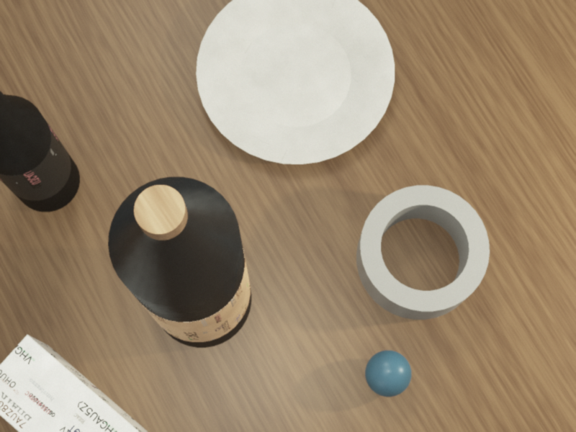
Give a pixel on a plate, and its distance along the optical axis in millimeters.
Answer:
(295, 77), 920 millimeters

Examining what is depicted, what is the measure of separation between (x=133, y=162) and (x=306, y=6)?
22.3 cm

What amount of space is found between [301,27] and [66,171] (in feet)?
0.869

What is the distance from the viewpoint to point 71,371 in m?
0.790

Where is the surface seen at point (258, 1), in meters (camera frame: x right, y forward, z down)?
(-0.028, 0.930, -0.205)

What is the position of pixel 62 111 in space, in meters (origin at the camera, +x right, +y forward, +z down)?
(-0.213, 0.915, -0.098)

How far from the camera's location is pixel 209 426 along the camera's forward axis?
84.2 centimetres

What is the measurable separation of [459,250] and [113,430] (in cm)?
34.2

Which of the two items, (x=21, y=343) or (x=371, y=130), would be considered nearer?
(x=21, y=343)

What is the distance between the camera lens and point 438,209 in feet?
2.787

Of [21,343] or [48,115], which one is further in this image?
[48,115]

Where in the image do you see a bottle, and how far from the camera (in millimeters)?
[183, 259], 603 millimeters

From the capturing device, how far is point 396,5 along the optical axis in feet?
3.096

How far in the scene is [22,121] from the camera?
2.419 feet

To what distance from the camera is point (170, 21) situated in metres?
0.938

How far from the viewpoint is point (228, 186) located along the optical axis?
0.897m

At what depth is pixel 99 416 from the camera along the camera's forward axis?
2.530 ft

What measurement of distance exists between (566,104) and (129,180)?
41.8cm
